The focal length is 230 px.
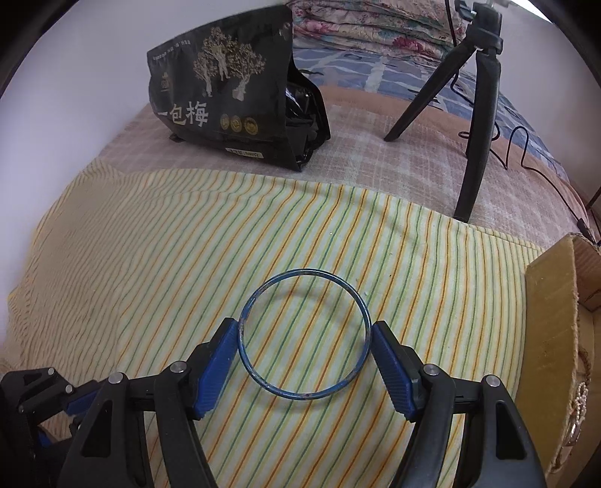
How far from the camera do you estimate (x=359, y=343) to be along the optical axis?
123 millimetres

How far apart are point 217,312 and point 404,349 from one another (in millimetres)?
109

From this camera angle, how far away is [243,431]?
101mm

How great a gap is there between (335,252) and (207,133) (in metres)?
0.188

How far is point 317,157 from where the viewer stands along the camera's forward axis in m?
0.207

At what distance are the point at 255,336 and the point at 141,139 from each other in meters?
0.380

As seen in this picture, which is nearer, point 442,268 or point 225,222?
point 442,268

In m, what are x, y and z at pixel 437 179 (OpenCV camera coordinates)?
(0.131, -0.079, 0.188)

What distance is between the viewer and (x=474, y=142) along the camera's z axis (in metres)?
0.126

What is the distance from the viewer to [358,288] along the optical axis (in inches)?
5.48

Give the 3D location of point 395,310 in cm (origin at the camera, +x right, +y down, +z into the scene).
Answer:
(5.6, 3.0, 13.0)

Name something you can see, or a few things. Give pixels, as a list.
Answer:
- thin blue bangle (305,334)
- cardboard box (552,330)
- black tripod (477,113)

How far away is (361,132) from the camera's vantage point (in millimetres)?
228

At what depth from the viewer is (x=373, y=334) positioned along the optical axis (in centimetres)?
10.8

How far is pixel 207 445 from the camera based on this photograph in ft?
0.311

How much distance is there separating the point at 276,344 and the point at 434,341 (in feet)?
0.312

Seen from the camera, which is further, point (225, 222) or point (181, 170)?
point (181, 170)

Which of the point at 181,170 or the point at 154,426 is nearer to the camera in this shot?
the point at 154,426
